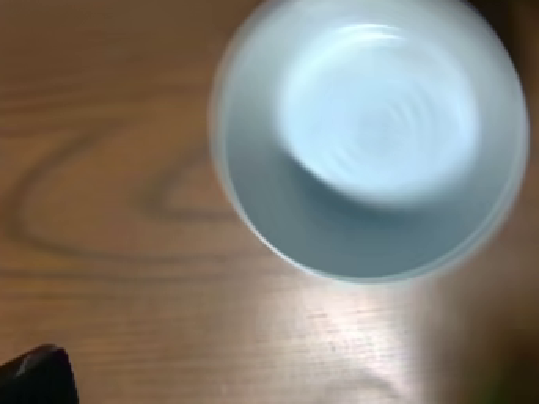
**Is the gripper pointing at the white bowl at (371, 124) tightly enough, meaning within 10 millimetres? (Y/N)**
N.

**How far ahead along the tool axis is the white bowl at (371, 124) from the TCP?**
Roughly 162 millimetres.

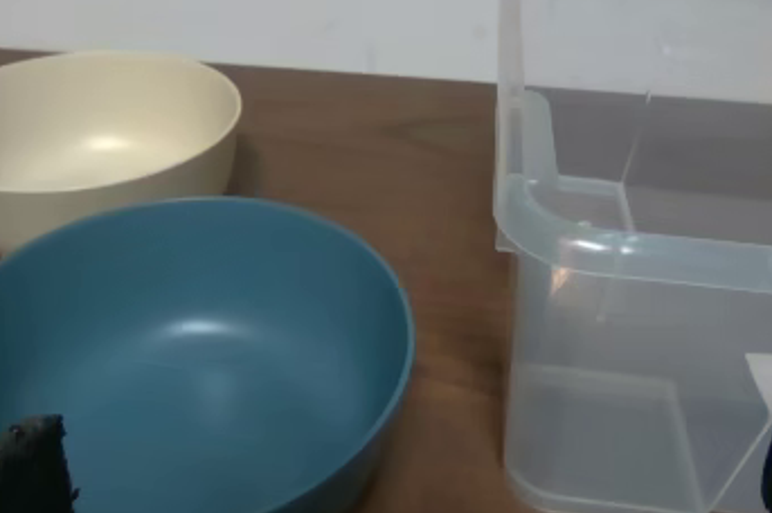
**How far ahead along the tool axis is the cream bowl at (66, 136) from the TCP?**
Roughly 361 millimetres.

